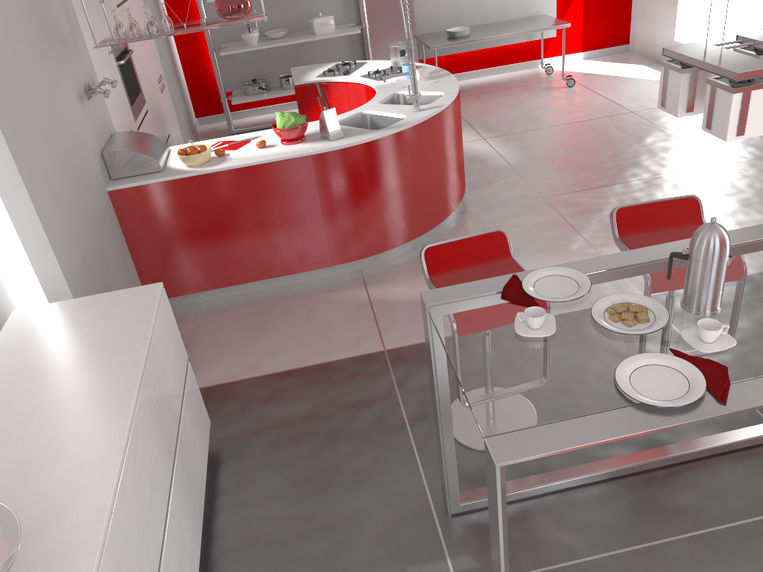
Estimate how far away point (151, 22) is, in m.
3.56
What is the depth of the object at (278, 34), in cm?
711.7
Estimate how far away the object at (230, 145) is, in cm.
422.5
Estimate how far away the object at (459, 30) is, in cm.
719.9
